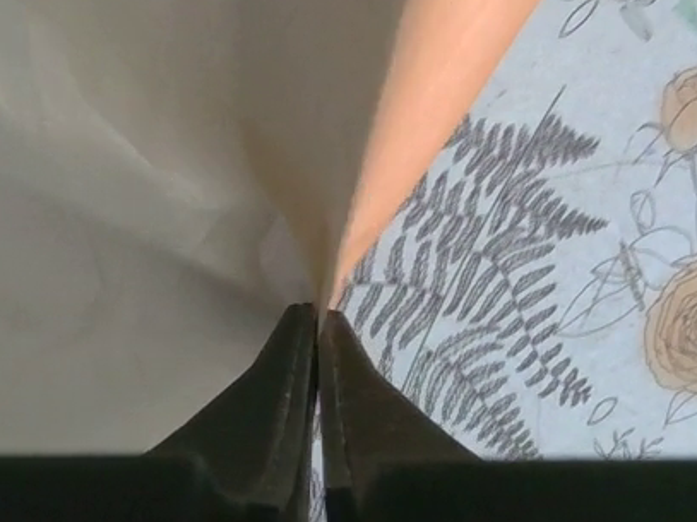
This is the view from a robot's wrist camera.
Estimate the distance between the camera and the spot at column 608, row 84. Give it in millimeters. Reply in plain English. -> The depth of the spot at column 608, row 84 is 163 millimeters.
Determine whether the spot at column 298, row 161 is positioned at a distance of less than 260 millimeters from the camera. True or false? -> True.
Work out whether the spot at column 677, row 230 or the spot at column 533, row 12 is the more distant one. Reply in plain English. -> Between the spot at column 677, row 230 and the spot at column 533, row 12, the greater distance from the camera belongs to the spot at column 677, row 230.
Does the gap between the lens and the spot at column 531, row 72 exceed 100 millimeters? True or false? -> True.
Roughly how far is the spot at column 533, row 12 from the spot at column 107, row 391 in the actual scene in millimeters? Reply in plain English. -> The distance from the spot at column 533, row 12 to the spot at column 107, row 391 is 120 millimeters.
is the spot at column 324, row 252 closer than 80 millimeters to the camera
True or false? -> False.
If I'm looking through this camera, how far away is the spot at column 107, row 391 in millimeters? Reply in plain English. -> Looking through the camera, the spot at column 107, row 391 is about 154 millimeters away.
